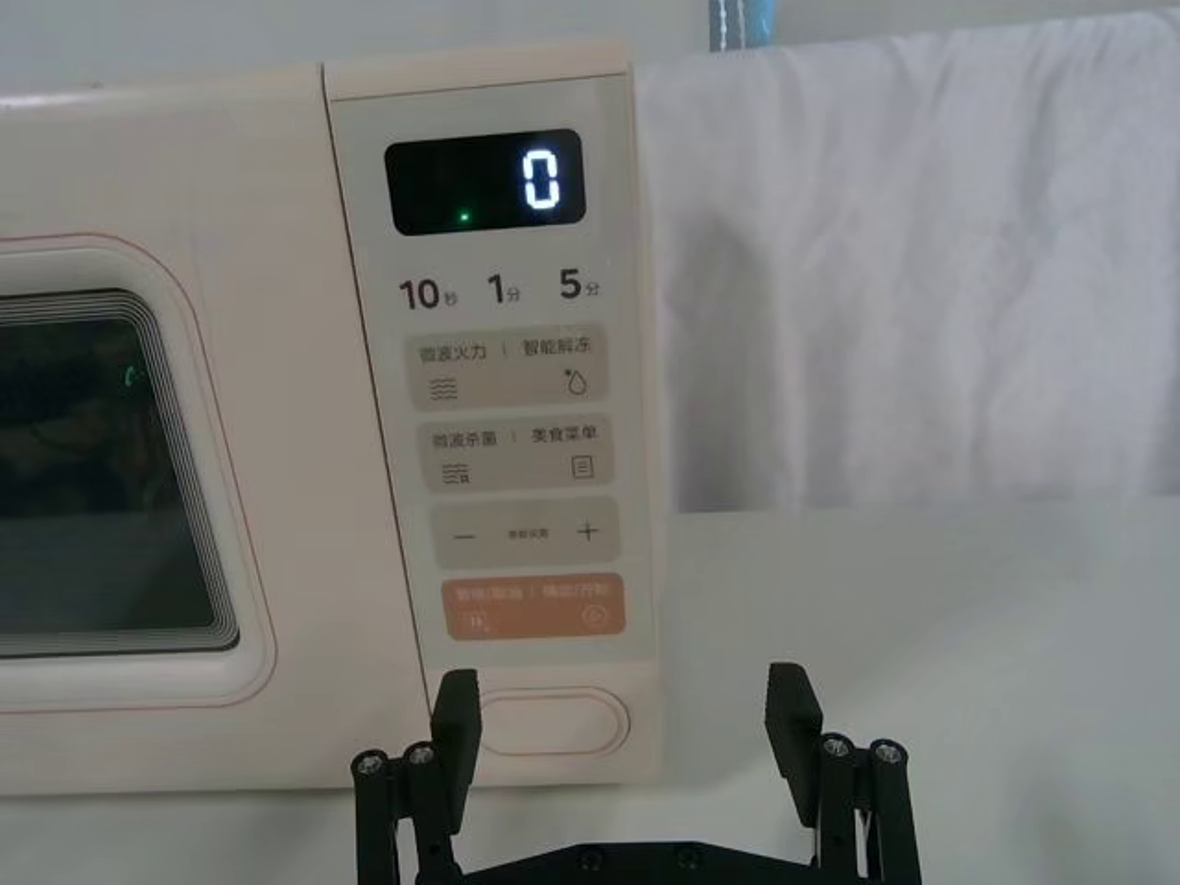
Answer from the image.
How long does the orange key measure from end to end, in centimetres? Use a full sentence.
At full length, the orange key measures close to 5.8 cm.
Let me check the distance from the button at column 546, row 725 to the orange key at column 530, row 605. [centimetres] Use a full sentence.
The orange key lies at a distance from the button of about 4.8 cm.
How far into the scene is the button, counting from the camera, in centimetres? Use a full sentence.
The z-distance from the camera to the button is 25.1 cm.
